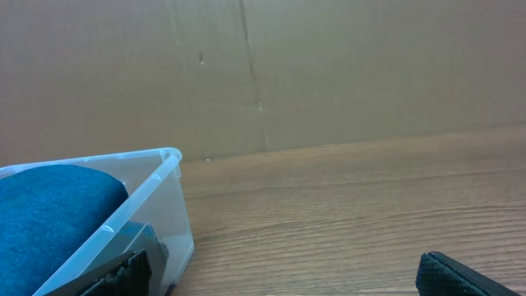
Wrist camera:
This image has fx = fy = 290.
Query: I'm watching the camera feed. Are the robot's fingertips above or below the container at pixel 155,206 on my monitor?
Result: below
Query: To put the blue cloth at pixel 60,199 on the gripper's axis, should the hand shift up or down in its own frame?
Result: down
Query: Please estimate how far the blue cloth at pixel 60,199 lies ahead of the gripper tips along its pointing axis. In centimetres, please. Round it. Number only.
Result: 14
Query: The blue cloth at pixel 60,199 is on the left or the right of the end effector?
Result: left
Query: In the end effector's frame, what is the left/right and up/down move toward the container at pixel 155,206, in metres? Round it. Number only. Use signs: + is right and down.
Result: -0.13, 0.09
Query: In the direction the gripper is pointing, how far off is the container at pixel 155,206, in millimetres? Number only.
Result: 177
